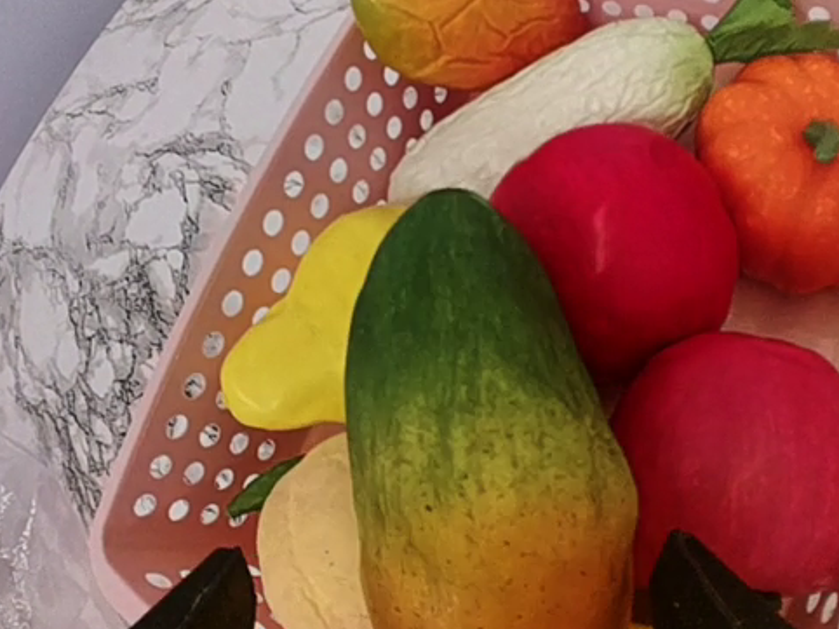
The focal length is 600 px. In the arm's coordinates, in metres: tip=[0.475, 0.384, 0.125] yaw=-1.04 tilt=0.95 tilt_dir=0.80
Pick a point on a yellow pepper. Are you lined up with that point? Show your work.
Yellow pepper: at (289, 358)
Spot straight below the gripper: (455, 574)
Offset right in the picture ≈ -0.066 m
Offset up in the picture ≈ 0.058 m
Picture right, in the arm's axes = (cos(yaw), sin(yaw)) = (cos(-1.04), sin(-1.04)) = (0.506, -0.862)
Picture up, in the arm's axes = (-sin(yaw), cos(yaw)) = (0.862, 0.506)
Move = offset right · picture right + offset up · picture up = -0.066 · (0.506, -0.862) + 0.058 · (0.862, 0.506) = (0.017, 0.086) m
Target = tip + move = (0.475, 0.384) + (0.017, 0.086) = (0.492, 0.470) m
Distance to move = √(0.017² + 0.086²) = 0.088 m
Lined up (within 0.02 m)? 0.088 ≥ 0.02, so no
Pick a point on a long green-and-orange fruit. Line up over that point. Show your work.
Long green-and-orange fruit: at (481, 453)
Spot straight below the gripper: (455, 574)
Offset right in the picture ≈ 0.007 m
Offset up in the picture ≈ 0.020 m
Picture right, in the arm's axes = (cos(yaw), sin(yaw)) = (cos(-1.04), sin(-1.04)) = (0.506, -0.862)
Picture up, in the arm's axes = (-sin(yaw), cos(yaw)) = (0.862, 0.506)
Move = offset right · picture right + offset up · picture up = 0.007 · (0.506, -0.862) + 0.020 · (0.862, 0.506) = (0.021, 0.004) m
Target = tip + move = (0.475, 0.384) + (0.021, 0.004) = (0.496, 0.388) m
Distance to move = √(0.021² + 0.004²) = 0.021 m
Lined up to begin with (within 0.02 m)? 0.021 ≥ 0.02, so no
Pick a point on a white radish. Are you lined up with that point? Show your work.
White radish: at (568, 96)
Spot straight below the gripper: (455, 574)
Offset right in the picture ≈ 0.024 m
Offset up in the picture ≈ 0.138 m
Picture right, in the arm's axes = (cos(yaw), sin(yaw)) = (cos(-1.04), sin(-1.04)) = (0.506, -0.862)
Picture up, in the arm's axes = (-sin(yaw), cos(yaw)) = (0.862, 0.506)
Move = offset right · picture right + offset up · picture up = 0.024 · (0.506, -0.862) + 0.138 · (0.862, 0.506) = (0.131, 0.049) m
Target = tip + move = (0.475, 0.384) + (0.131, 0.049) = (0.606, 0.433) m
Distance to move = √(0.131² + 0.049²) = 0.140 m
Lined up (within 0.02 m)? 0.140 ≥ 0.02, so no
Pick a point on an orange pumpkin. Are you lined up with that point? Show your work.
Orange pumpkin: at (812, 192)
Spot straight below the gripper: (455, 574)
Offset right in the picture ≈ 0.090 m
Offset up in the picture ≈ 0.089 m
Picture right, in the arm's axes = (cos(yaw), sin(yaw)) = (cos(-1.04), sin(-1.04)) = (0.506, -0.862)
Picture up, in the arm's axes = (-sin(yaw), cos(yaw)) = (0.862, 0.506)
Move = offset right · picture right + offset up · picture up = 0.090 · (0.506, -0.862) + 0.089 · (0.862, 0.506) = (0.122, -0.033) m
Target = tip + move = (0.475, 0.384) + (0.122, -0.033) = (0.597, 0.351) m
Distance to move = √(0.122² + (-0.033)²) = 0.126 m
Lined up (within 0.02 m)? 0.126 ≥ 0.02, so no
